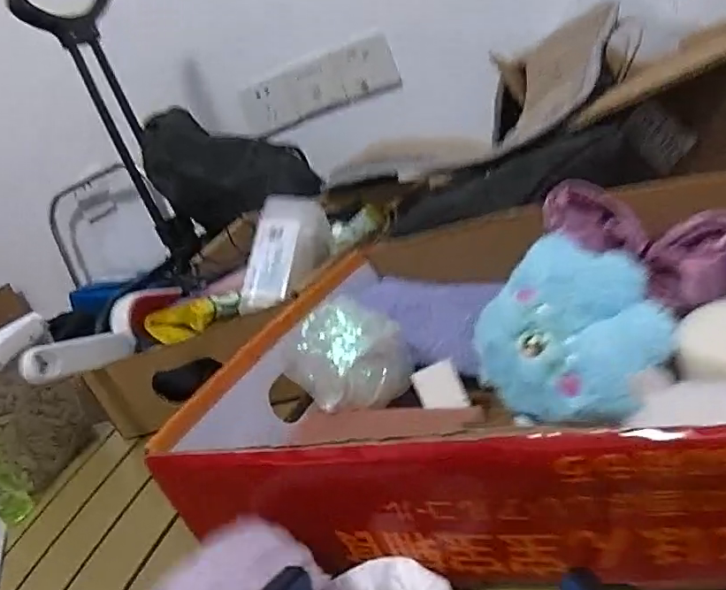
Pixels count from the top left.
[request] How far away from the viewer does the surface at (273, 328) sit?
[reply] 0.353 metres
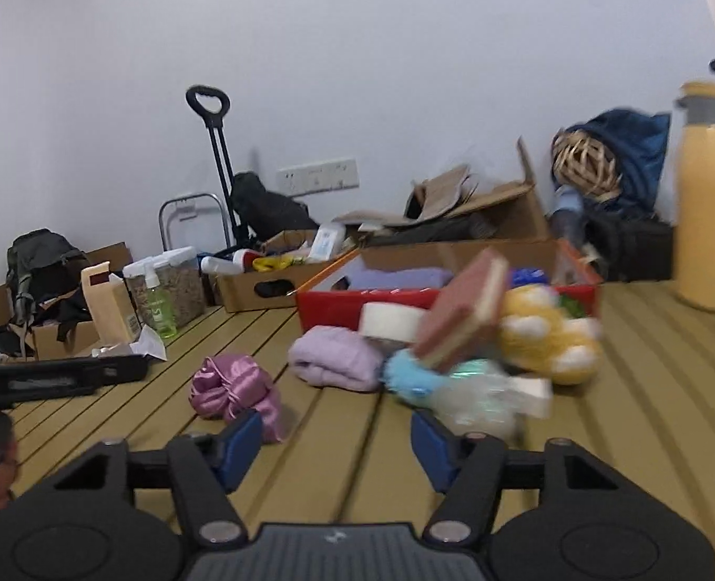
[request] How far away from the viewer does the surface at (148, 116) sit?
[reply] 1.205 metres
